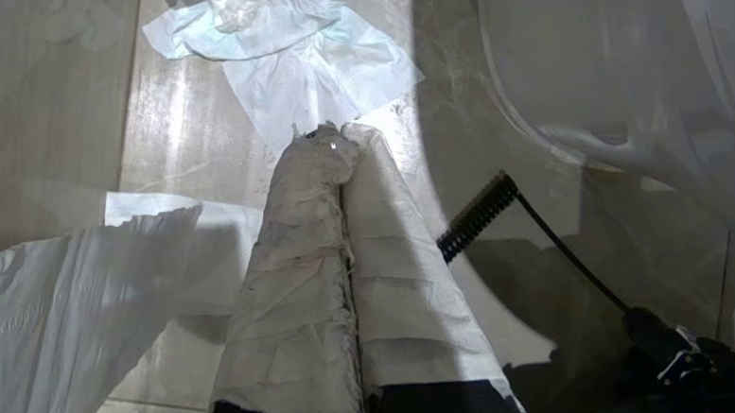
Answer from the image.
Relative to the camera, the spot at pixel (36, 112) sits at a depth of 37.6 centimetres.
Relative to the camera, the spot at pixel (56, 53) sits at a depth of 39.5 centimetres.
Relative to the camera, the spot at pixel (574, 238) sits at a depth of 64.7 centimetres.
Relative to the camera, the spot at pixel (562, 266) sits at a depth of 64.6 centimetres.
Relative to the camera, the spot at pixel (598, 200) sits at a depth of 65.1 centimetres.
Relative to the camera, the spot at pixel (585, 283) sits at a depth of 65.0 centimetres.
